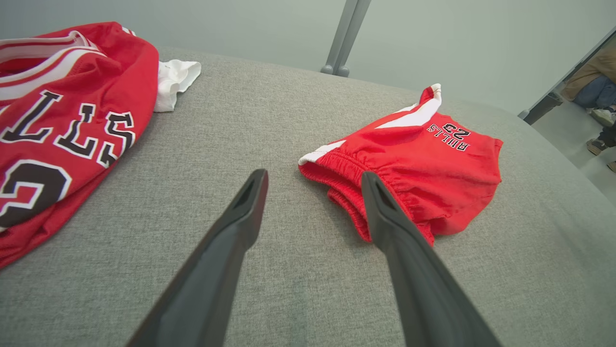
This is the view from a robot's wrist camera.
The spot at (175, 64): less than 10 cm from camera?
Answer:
No
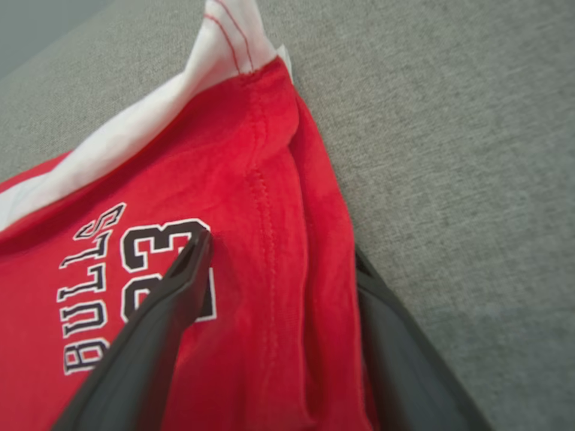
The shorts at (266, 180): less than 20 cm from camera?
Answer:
Yes
